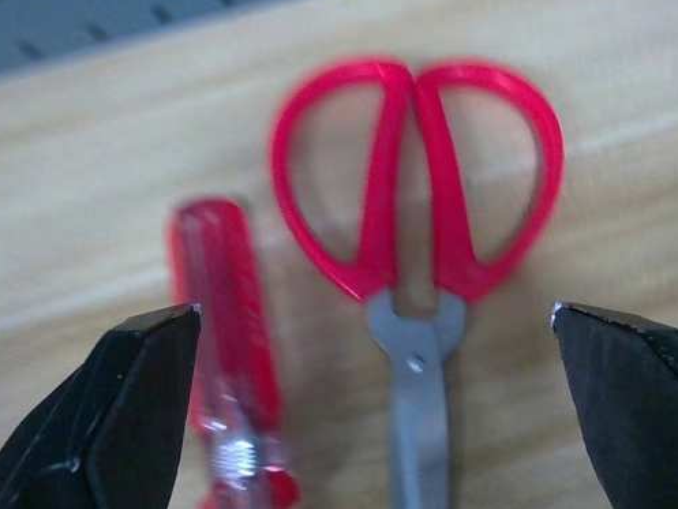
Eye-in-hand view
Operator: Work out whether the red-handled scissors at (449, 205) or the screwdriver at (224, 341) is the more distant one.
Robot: the red-handled scissors
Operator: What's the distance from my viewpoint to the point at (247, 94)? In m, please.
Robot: approx. 0.186 m
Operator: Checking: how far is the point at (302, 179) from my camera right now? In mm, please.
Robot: approx. 172 mm
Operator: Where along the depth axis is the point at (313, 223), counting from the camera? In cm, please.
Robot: approx. 16.5 cm
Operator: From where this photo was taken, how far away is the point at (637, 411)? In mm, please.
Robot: approx. 77 mm
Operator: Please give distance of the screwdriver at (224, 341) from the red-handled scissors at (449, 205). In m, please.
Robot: approx. 0.074 m
